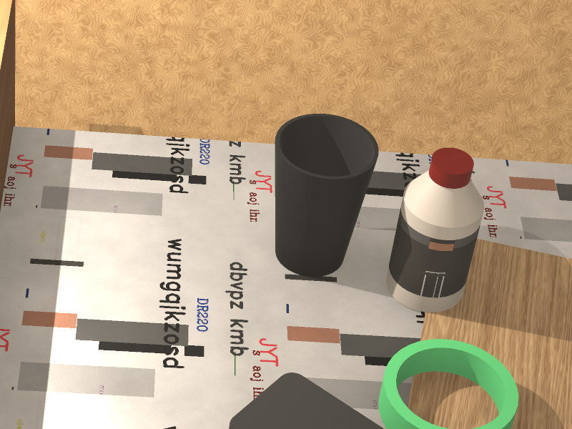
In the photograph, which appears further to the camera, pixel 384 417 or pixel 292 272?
pixel 292 272

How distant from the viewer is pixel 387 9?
4.880 feet

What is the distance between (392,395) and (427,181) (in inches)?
6.16

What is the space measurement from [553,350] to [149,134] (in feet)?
1.74

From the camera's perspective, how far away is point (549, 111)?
1569 millimetres

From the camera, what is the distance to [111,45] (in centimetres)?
150.4

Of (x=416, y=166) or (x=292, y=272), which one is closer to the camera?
(x=292, y=272)

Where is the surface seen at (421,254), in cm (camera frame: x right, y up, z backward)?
(9.7, -2.9, -117.8)

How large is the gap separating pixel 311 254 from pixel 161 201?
0.14m

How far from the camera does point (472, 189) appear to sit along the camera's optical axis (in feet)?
3.83

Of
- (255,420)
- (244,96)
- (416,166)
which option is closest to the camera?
(255,420)

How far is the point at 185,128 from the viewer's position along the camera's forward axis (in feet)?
5.15

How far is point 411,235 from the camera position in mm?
1175

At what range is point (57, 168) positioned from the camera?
129.2cm

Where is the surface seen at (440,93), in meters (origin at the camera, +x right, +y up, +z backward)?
(0.146, 0.114, -1.551)

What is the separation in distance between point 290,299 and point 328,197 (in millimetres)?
89

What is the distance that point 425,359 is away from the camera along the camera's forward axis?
45.46 inches

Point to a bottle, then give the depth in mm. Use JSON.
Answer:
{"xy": [436, 234], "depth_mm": 1163}
